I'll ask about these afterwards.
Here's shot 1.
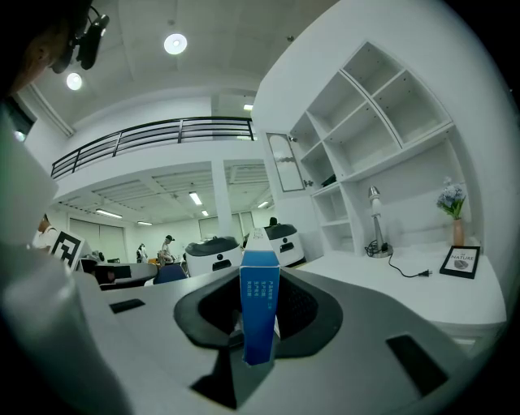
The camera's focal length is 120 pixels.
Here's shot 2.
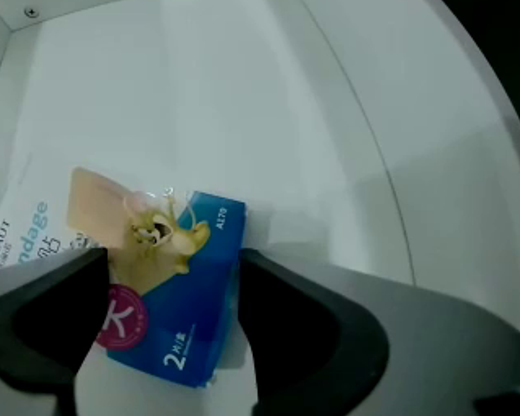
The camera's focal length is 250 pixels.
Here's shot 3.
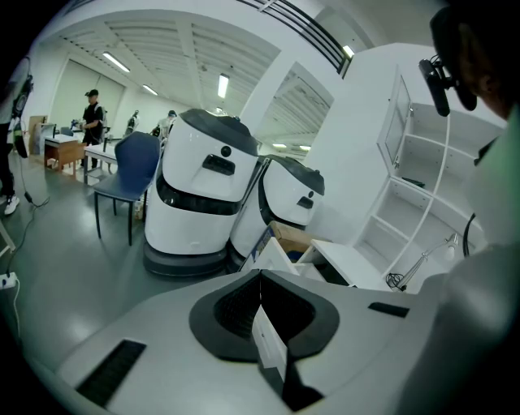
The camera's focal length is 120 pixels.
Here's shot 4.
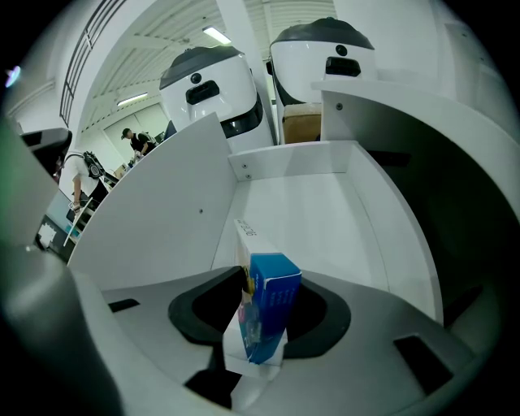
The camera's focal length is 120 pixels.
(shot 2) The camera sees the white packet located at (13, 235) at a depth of 10.6 centimeters.
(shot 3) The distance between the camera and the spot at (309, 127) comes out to 278.0 centimeters.
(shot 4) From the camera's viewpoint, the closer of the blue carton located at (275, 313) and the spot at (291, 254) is the blue carton located at (275, 313).
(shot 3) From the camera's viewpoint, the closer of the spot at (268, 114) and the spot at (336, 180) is the spot at (336, 180).
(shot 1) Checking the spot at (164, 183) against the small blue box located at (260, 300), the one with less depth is the small blue box located at (260, 300).
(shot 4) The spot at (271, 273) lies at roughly 6.4 centimeters from the camera.
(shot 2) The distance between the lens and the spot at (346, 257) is 14.6 centimeters.
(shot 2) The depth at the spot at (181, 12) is 14.5 centimeters.
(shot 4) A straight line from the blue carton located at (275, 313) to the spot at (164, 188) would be 16.4 centimeters long.
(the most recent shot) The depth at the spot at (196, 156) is 17.8 centimeters.
